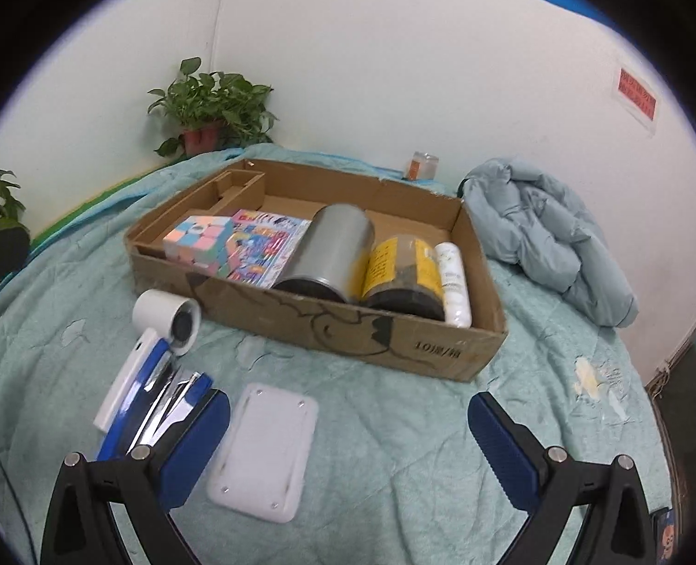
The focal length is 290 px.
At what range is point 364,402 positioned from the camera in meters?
0.226

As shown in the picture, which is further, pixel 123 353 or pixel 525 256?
pixel 525 256

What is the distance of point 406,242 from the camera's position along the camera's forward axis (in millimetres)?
287

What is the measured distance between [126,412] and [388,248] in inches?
10.90

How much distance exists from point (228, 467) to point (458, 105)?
3.244 ft

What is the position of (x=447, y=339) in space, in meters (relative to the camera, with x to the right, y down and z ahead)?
(0.083, 0.046, 0.224)

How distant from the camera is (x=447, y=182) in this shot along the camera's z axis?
87.1 centimetres

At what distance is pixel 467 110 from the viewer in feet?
2.356

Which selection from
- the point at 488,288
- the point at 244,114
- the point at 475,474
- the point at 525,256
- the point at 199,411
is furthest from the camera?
the point at 244,114

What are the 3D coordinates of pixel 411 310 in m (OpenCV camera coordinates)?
(0.052, 0.023, 0.229)

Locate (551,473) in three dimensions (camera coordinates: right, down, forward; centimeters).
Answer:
(5.5, 4.9, 4.8)

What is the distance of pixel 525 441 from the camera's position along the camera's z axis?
0.207ft

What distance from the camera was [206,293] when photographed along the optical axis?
0.806 feet

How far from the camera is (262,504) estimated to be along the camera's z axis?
145 mm

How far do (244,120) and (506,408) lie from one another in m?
1.040

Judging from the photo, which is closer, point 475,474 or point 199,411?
point 199,411

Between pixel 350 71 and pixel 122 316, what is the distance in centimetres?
92.5

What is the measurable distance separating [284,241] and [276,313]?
0.124 m

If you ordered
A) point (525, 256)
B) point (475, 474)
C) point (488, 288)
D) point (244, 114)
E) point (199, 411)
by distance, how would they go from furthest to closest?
1. point (244, 114)
2. point (525, 256)
3. point (488, 288)
4. point (475, 474)
5. point (199, 411)

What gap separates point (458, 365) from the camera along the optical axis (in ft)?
0.794

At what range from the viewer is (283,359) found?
0.824ft

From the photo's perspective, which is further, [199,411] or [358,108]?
[358,108]

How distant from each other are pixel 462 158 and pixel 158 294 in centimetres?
90.2
